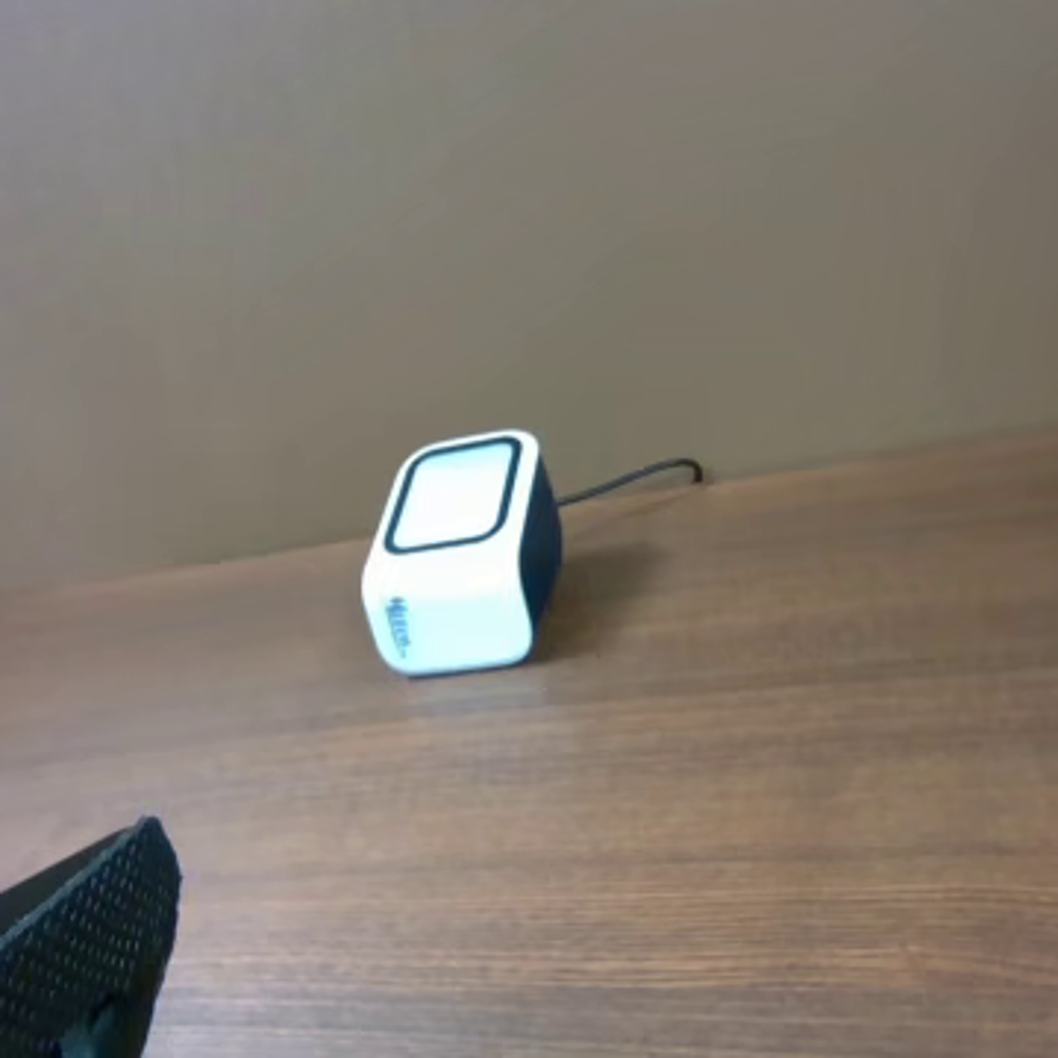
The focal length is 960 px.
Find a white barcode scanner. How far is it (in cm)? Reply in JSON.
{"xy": [471, 539], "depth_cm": 49.2}
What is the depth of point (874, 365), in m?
0.58
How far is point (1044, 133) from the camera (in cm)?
50.7
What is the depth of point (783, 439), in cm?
61.7
